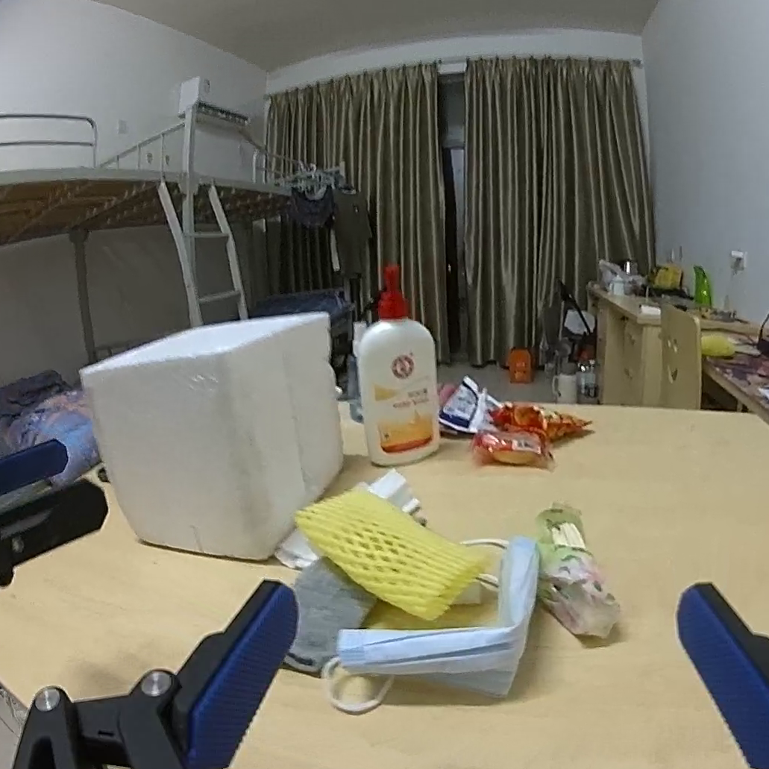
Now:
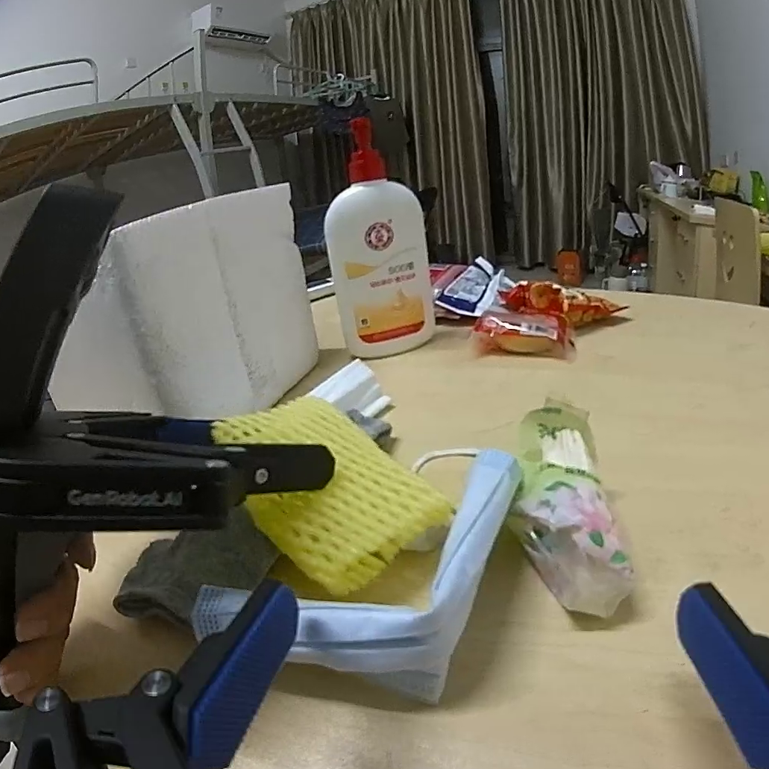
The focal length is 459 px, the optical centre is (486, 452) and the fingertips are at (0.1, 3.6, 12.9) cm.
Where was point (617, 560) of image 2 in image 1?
[610, 599]
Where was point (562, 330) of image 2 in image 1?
[543, 444]
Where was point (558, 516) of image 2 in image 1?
[572, 575]
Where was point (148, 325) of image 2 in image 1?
[242, 432]
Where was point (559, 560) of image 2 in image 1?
[573, 603]
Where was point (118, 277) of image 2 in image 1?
[221, 389]
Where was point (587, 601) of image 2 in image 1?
[592, 626]
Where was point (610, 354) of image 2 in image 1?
[582, 462]
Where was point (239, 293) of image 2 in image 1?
[299, 408]
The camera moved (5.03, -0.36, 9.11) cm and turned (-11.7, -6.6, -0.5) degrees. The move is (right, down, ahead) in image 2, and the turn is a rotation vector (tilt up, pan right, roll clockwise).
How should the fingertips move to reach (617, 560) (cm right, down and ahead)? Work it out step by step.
Same point in image 1: (610, 599)
Lens distortion: too large to triangulate
Depth: about 14.3 cm
Right of the camera: about 4.3 cm
Down from the camera: about 3.5 cm
From the fingertips = (right, down, depth) - fingertips = (4.3, 3.5, 14.3) - (0.1, 3.6, 12.9) = (4.2, -0.1, 1.4) cm
Would closing now pinch that exact spot? maybe
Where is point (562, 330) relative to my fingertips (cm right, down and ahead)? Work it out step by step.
Same point in image 1: (543, 444)
Lens distortion: too large to triangulate
Depth: about 35.4 cm
Right of the camera: about 6.1 cm
Down from the camera: about -9.8 cm
From the fingertips = (right, down, depth) - fingertips = (6.1, -9.8, 35.4) - (0.1, 3.6, 12.9) = (6.0, -13.4, 22.5) cm
Would closing now pinch that exact spot? no
